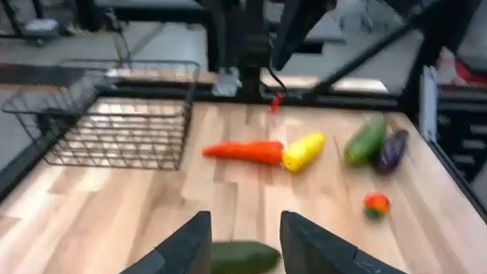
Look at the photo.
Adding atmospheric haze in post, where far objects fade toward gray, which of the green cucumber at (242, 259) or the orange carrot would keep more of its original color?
The green cucumber.
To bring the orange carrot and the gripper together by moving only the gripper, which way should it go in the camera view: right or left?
Right.
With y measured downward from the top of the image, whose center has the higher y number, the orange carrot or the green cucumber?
The green cucumber.
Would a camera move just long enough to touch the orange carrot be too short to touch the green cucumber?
No.
